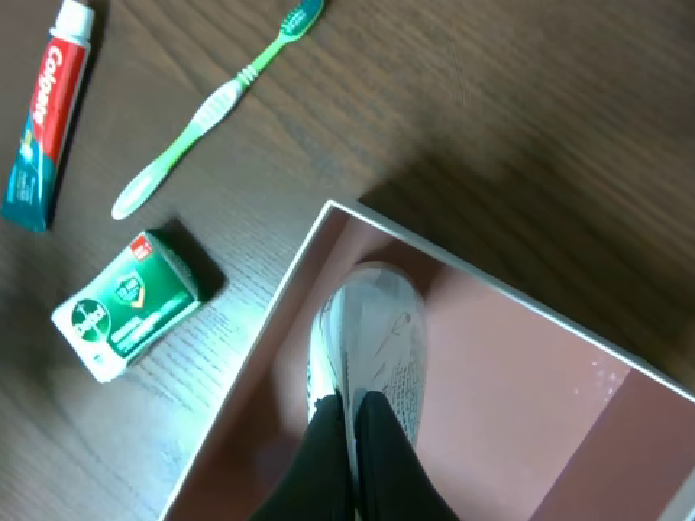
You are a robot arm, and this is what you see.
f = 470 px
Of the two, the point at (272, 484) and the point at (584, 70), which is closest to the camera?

point at (584, 70)

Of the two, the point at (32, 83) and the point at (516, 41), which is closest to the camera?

point at (516, 41)

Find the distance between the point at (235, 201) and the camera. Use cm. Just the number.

29.3

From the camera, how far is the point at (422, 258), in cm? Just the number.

27.9

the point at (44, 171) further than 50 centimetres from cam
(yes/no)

No

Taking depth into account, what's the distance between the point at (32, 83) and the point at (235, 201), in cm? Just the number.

15.6

